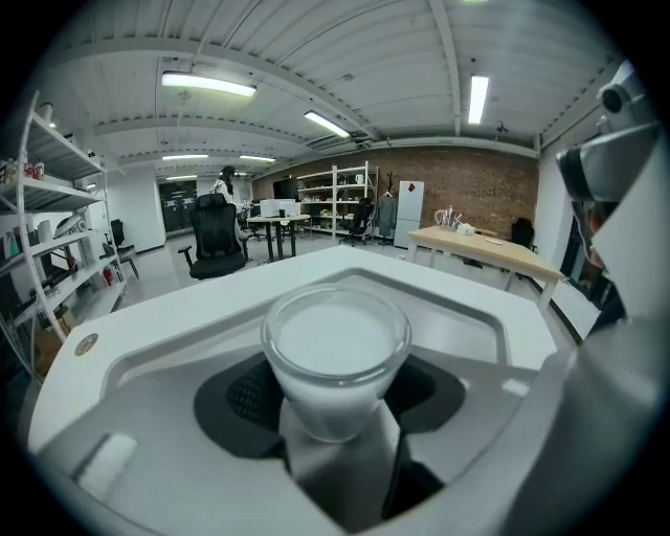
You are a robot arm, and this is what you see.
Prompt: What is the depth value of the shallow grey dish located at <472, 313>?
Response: 151 millimeters

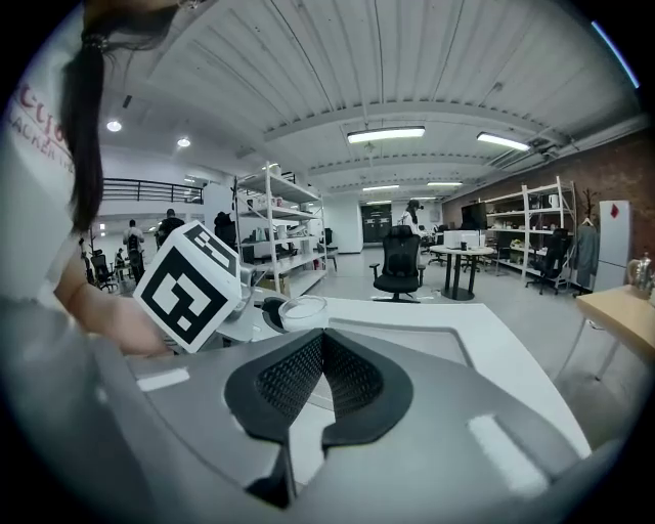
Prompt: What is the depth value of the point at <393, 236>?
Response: 1755 millimeters

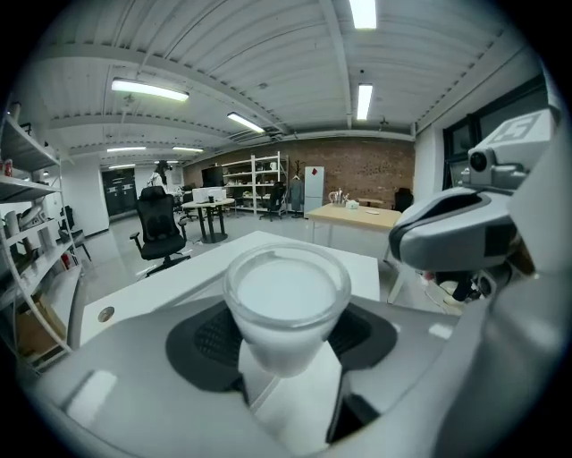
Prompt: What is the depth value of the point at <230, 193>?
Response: 4312 millimeters

